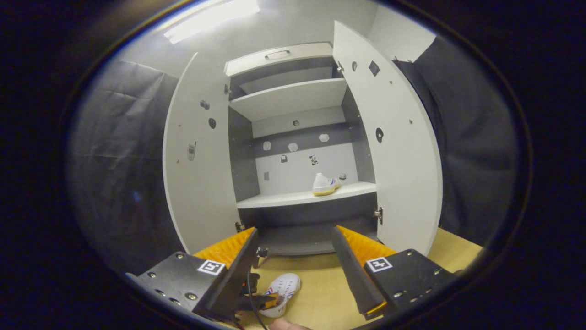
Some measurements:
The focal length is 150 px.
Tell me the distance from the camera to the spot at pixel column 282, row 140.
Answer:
Roughly 74.4 cm.
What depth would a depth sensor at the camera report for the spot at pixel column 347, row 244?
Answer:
Its depth is about 10.4 cm.
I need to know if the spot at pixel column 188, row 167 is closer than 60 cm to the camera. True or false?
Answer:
True.
